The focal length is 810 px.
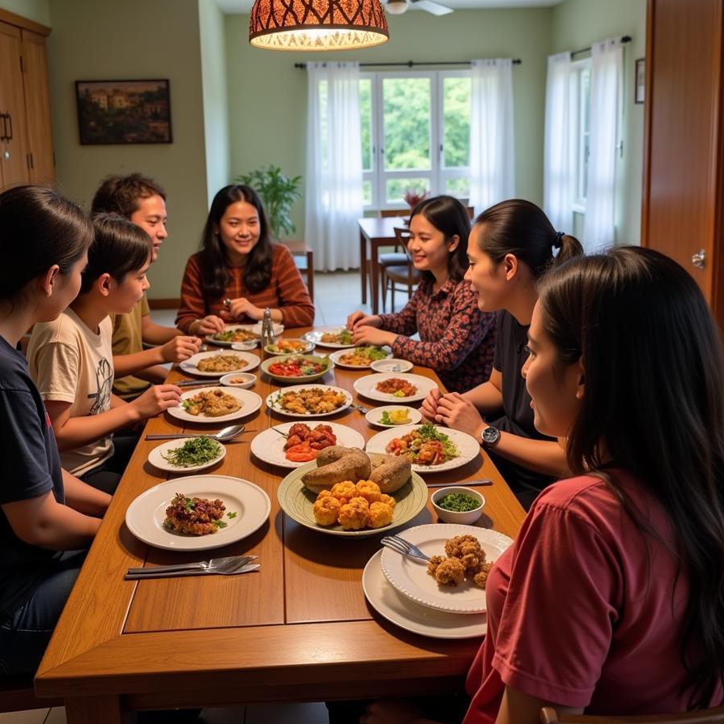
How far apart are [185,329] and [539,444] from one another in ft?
5.95

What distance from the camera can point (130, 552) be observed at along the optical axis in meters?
1.39

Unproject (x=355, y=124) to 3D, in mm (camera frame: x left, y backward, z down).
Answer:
(77, -8880, -2624)

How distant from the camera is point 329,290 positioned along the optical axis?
8.29m

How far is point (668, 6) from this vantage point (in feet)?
12.7

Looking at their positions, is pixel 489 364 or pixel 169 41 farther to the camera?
pixel 169 41

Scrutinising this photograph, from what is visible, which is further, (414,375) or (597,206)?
(597,206)

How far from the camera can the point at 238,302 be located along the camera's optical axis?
10.6ft

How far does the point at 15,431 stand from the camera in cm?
138

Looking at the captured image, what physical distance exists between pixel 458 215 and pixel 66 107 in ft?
15.9

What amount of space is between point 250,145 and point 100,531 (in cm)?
799

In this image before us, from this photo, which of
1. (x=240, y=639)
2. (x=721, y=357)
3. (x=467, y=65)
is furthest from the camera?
(x=467, y=65)

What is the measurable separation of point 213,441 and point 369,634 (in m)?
0.79

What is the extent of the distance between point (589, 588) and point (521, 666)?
0.38 ft

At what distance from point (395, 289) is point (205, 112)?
2185mm

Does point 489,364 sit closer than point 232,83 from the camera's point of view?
Yes

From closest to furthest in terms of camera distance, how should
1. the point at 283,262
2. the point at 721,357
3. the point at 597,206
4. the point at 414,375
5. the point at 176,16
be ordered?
the point at 721,357
the point at 414,375
the point at 283,262
the point at 176,16
the point at 597,206

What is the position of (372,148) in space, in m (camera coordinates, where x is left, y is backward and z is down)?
(-0.12, -9.26, -2.46)

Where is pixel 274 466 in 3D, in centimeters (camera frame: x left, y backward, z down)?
(19, -177, 23)

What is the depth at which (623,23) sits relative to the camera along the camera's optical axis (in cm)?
701

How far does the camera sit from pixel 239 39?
865cm

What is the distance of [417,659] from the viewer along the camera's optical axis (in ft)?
3.64

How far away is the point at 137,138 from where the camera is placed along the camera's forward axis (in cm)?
654
